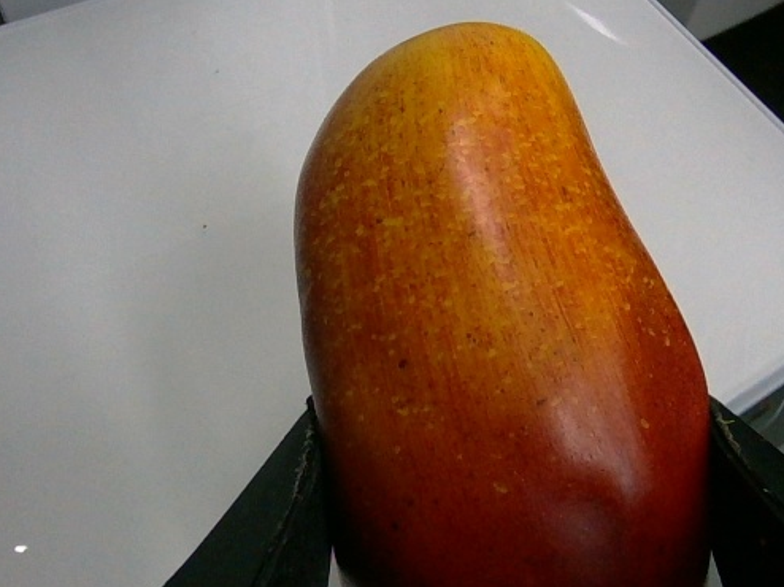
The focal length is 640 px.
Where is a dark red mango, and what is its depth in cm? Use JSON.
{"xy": [502, 341], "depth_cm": 7.5}
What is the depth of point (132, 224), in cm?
25.1
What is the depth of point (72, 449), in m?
0.211
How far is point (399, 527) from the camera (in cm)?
7.5
